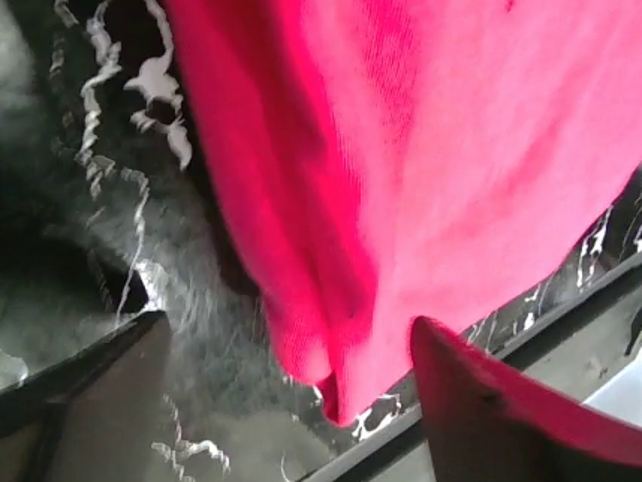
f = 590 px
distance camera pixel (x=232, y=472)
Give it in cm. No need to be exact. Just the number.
22
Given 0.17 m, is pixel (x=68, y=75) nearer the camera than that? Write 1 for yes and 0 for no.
1
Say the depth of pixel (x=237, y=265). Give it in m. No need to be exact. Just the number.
0.16
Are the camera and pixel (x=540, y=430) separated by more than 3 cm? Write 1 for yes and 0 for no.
1
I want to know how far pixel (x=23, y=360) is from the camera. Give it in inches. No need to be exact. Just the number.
5
